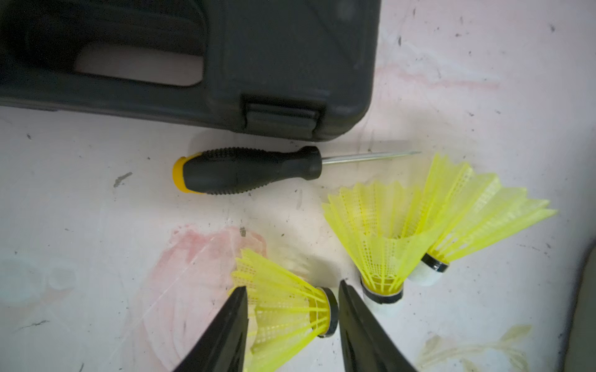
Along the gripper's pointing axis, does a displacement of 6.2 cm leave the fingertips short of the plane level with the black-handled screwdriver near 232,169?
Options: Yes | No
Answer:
No
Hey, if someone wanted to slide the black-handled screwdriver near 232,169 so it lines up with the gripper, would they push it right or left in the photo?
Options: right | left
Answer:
right
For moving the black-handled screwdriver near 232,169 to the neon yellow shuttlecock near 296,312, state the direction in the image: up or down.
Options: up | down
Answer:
down
